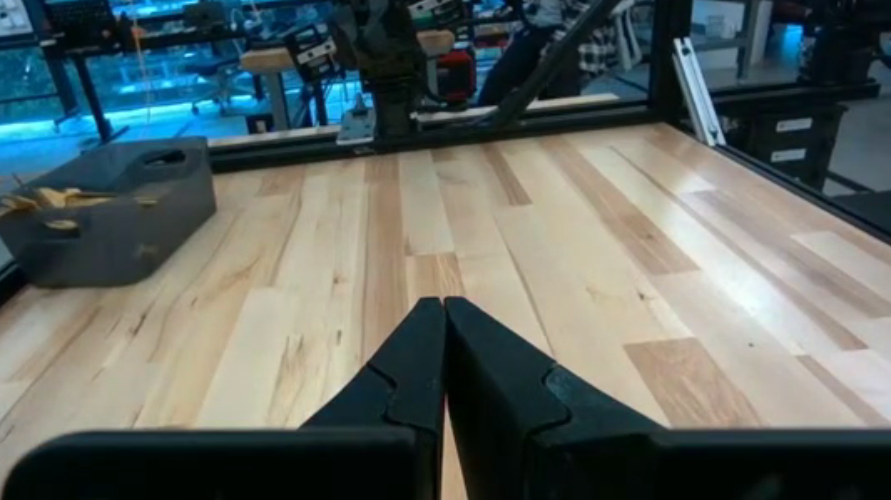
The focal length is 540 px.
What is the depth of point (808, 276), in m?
0.376
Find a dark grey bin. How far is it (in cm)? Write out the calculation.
Location: (106, 255)
Opposite edges: (20, 265), (207, 166)
Size in the image = sqrt((207 - 20)**2 + (265 - 166)**2) = 212 px
Physical size ~ 19.9 cm
Depth = focal length * physical size / size in the image = 540 * 19.9 / 212 = 50.7 cm
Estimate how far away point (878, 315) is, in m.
0.332
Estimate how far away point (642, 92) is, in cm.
78.9
